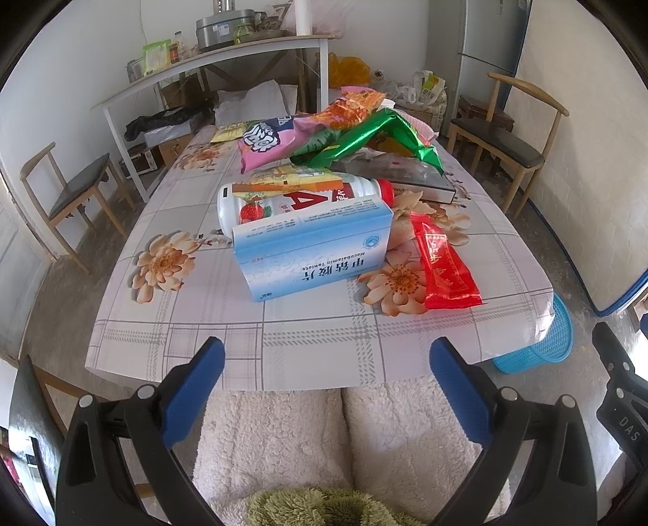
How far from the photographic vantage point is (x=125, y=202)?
1.25 meters

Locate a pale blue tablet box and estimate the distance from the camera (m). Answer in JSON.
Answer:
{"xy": [312, 251], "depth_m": 0.202}

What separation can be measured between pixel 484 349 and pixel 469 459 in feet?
0.35

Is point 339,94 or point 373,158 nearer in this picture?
point 373,158

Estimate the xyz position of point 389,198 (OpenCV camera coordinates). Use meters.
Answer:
(0.077, -0.087, 0.276)

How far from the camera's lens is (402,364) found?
19.3 centimetres

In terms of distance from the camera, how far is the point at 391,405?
18.6cm

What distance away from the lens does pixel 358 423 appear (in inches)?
7.73

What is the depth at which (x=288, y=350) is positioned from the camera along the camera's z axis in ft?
0.66

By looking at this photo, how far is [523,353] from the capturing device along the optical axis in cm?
47.5

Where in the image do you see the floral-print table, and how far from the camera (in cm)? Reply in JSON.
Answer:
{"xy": [196, 313], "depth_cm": 22.2}

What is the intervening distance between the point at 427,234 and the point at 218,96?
1660 mm

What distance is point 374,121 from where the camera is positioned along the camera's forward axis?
0.21 meters

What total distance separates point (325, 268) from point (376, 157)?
198 millimetres

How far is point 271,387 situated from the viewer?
18.4 cm

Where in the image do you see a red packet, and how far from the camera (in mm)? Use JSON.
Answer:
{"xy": [446, 267], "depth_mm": 232}

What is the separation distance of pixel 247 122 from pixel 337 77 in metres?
1.35

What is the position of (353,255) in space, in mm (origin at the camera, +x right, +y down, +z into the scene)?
(26, -16, 222)

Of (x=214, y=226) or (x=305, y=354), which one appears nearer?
(x=305, y=354)

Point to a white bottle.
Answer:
(300, 196)

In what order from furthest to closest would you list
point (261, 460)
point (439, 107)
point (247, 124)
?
point (439, 107) > point (247, 124) > point (261, 460)
